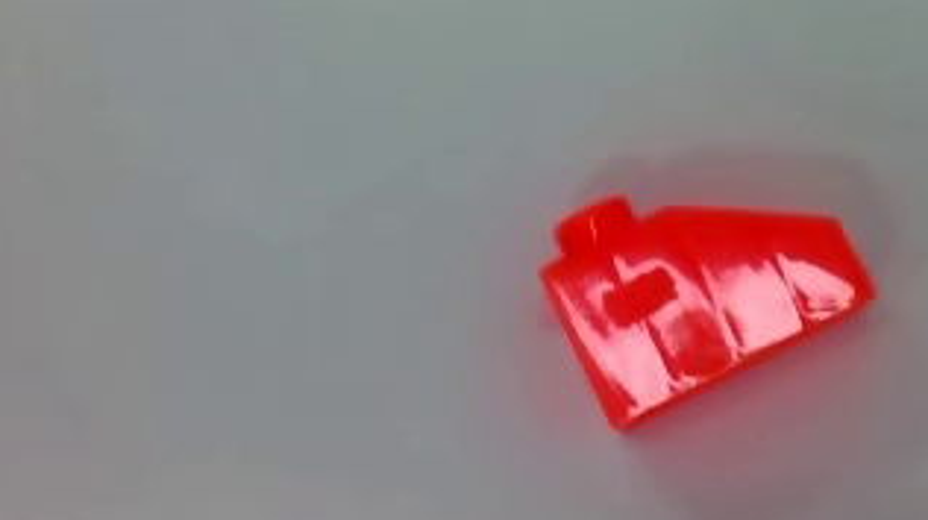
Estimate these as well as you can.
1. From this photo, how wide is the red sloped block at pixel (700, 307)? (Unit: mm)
20 mm
